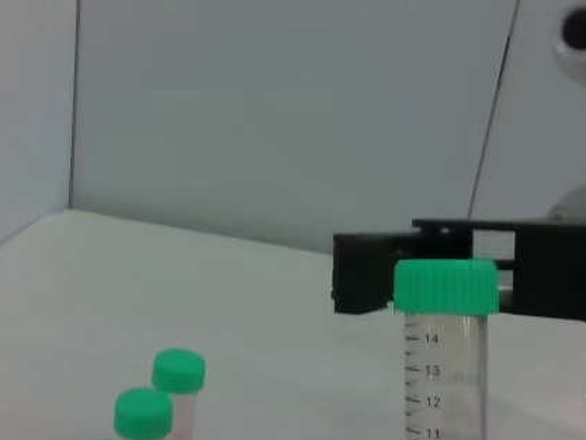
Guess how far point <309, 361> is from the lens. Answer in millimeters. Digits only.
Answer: 603
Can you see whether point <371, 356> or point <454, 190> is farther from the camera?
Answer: point <454, 190>
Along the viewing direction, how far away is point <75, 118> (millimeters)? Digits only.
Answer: 830
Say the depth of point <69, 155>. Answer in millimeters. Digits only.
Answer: 833
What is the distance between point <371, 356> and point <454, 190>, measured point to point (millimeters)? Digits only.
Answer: 246
